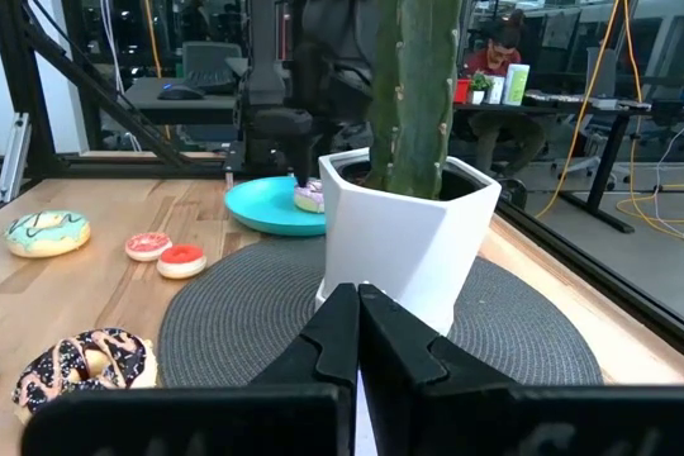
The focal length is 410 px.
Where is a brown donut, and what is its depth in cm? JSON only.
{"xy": [101, 360], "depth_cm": 28.4}
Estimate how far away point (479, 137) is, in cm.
254.6
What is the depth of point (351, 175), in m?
0.35
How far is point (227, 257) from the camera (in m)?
0.48
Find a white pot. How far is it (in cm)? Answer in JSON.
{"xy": [403, 240], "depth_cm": 29.5}
